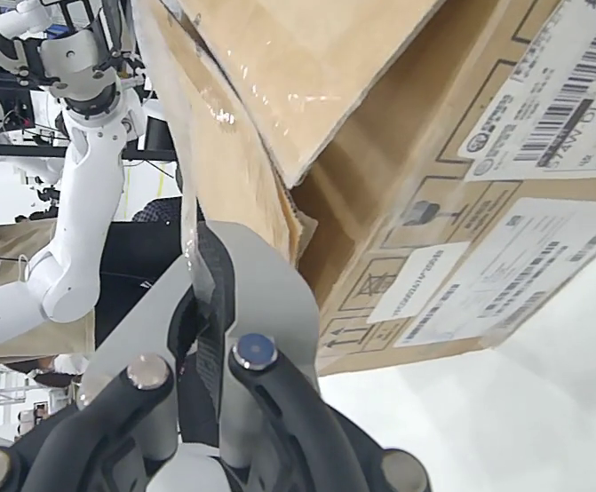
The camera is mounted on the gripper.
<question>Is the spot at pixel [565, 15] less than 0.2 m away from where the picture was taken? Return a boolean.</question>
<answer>True</answer>
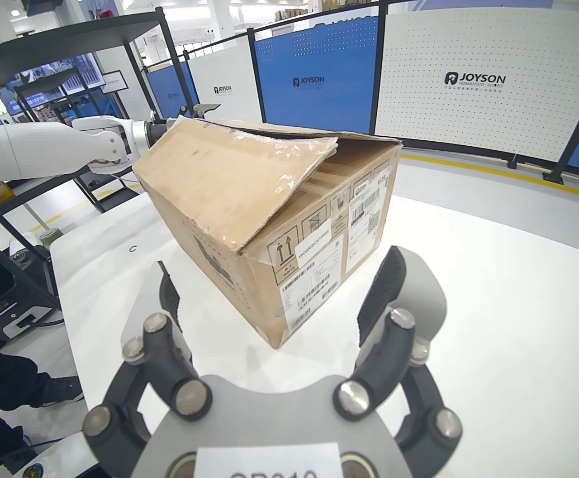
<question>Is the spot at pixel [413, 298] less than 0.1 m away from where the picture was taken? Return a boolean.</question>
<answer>True</answer>
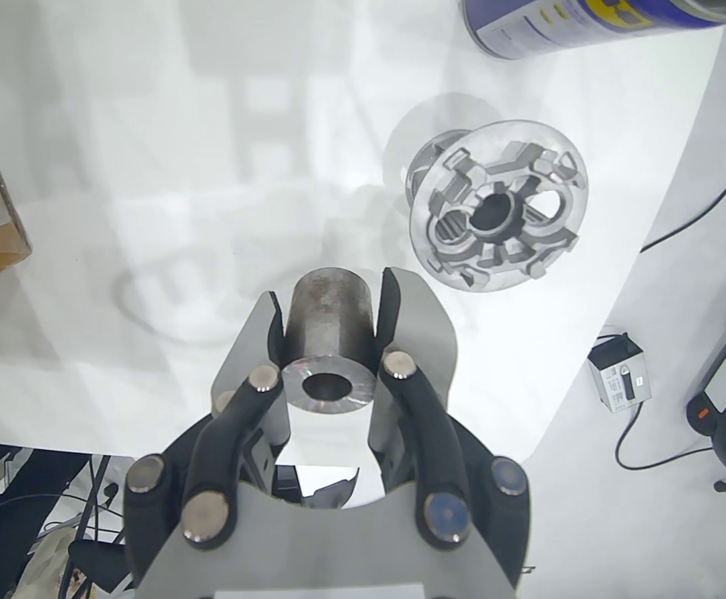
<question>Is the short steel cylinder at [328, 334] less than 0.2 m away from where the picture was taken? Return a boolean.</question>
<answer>True</answer>
